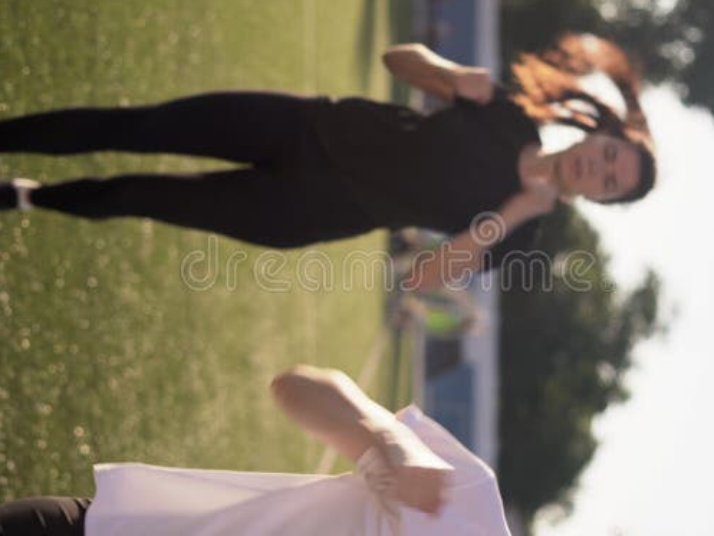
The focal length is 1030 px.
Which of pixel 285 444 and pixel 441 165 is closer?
pixel 441 165

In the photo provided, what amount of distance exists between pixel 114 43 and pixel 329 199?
232 cm

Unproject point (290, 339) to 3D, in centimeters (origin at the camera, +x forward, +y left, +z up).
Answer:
(915, 58, -63)

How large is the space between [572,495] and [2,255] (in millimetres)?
30848

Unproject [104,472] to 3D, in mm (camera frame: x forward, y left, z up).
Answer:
(2214, 534, -432)

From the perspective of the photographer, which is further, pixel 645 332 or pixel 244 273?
pixel 645 332

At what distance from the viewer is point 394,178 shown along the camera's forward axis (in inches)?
141

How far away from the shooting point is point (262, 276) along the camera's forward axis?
8.65m

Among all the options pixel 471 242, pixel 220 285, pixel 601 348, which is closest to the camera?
pixel 471 242

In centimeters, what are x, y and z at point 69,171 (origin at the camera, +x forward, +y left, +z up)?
(487, 134, 45)

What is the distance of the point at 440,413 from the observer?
1070 inches

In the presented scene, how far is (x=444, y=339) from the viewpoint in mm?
26577

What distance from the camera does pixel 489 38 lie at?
26349 mm

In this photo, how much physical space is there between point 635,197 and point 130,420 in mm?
2865

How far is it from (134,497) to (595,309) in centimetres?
3108

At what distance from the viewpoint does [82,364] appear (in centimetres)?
475

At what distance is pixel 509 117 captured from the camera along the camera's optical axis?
3.64 metres

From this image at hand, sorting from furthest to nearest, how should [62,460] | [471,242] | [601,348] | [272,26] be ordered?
[601,348] > [272,26] > [62,460] > [471,242]

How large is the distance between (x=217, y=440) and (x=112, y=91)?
2387mm

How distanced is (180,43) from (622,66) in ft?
11.8

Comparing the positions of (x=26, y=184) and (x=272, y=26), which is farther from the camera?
(x=272, y=26)

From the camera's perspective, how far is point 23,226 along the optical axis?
431 cm

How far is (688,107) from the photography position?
1112 inches
